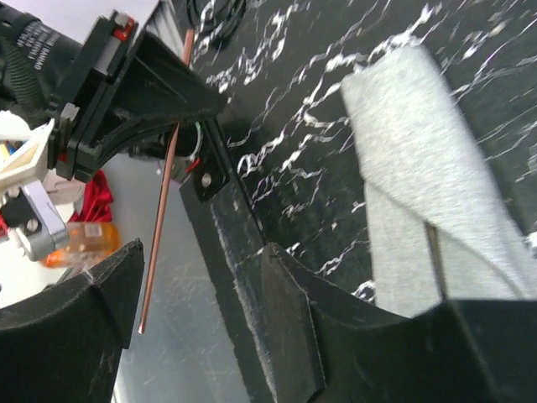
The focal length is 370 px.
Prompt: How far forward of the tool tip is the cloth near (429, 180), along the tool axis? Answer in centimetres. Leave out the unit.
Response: 11.8

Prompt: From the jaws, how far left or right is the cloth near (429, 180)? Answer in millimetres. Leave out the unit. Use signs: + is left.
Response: -180

